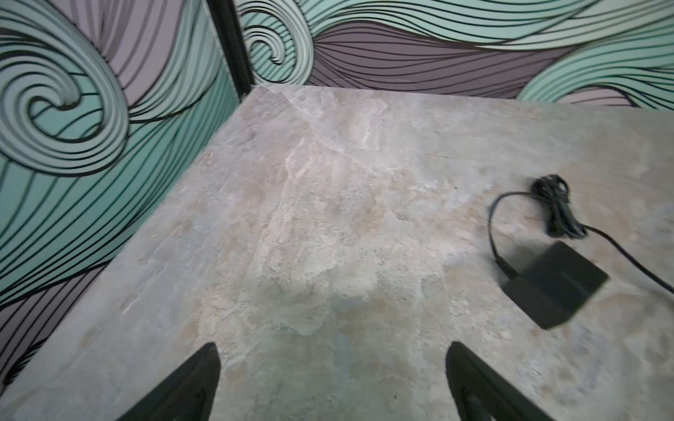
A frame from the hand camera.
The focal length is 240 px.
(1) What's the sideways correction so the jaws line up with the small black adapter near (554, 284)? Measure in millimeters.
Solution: right: 150
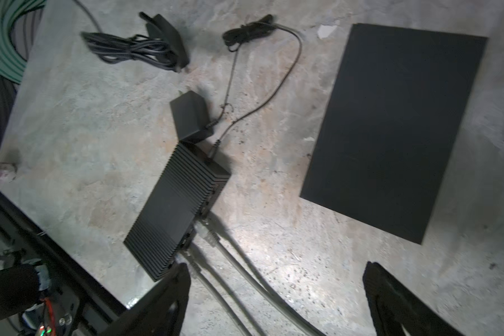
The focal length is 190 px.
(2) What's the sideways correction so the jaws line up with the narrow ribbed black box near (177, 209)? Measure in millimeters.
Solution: left: 110
